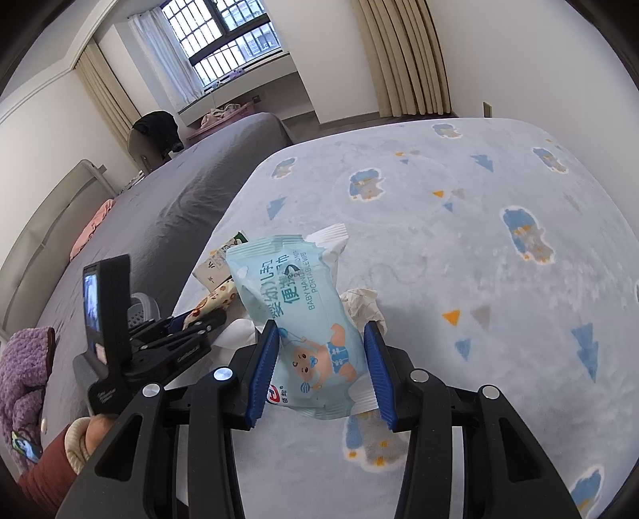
Q1. What's the camera depth reading for the point at (427, 220)?
A1. 26.1 cm

Q2. How far is the light blue baby wipes pack located at (304, 315) from where the picture was taken?
A2. 11.5 cm

Q3. Work out which of the point at (518, 185) and the point at (329, 91) is closer to the camera.
A3. the point at (518, 185)

Q4. Where along the depth axis is the point at (368, 278), counting from the camera?
A4. 24.2 cm

Q5. So how far away from us is the point at (348, 259) in this picture?
A5. 26.5 cm

